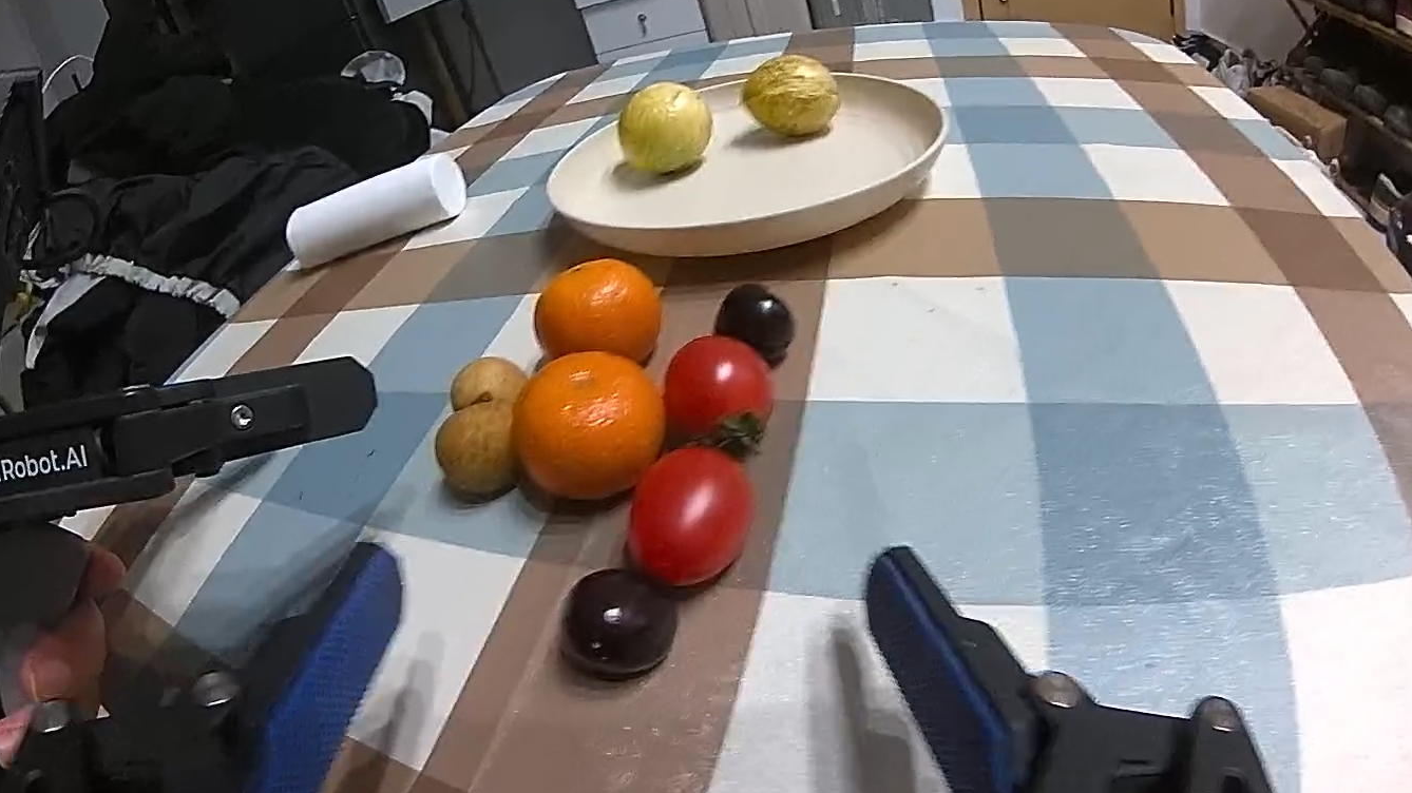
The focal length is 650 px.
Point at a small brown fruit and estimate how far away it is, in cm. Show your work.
Position in the image: (476, 439)
Opposite edges: (473, 404), (477, 496)
Size in pixels = √((477 - 473)² + (496 - 404)²) = 92 px
Physical size ≈ 2.7 cm
Distance = focal length × physical size / size in pixels = 650 × 2.7 / 92 = 19.1 cm
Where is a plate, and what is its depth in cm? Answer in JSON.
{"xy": [763, 191], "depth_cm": 29.3}
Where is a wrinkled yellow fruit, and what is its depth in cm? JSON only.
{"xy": [793, 96], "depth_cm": 30.7}
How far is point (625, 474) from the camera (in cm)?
16.5
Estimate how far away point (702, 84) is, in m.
0.487
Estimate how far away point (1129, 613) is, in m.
0.105
